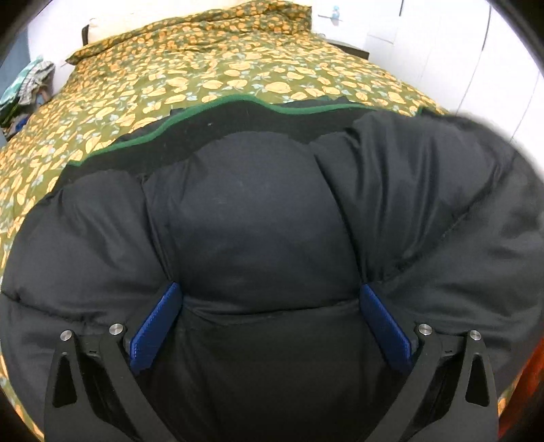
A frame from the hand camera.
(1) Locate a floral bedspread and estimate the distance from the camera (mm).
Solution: <190, 78>, 349 mm
